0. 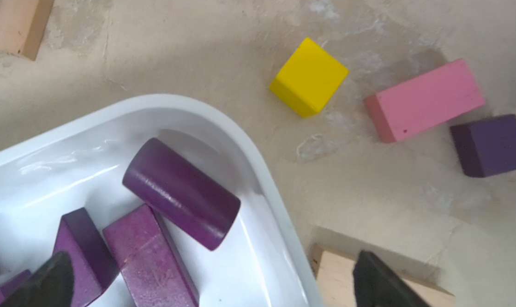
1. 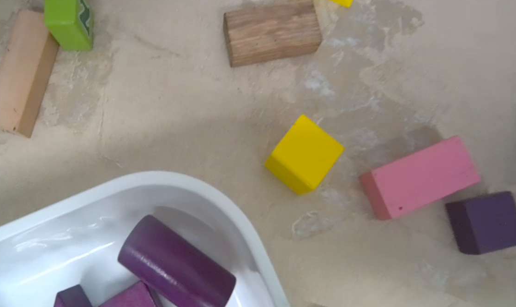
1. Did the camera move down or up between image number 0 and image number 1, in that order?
Up.
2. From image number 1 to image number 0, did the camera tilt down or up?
Down.
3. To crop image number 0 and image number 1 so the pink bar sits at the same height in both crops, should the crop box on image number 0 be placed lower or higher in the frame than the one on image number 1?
Higher.
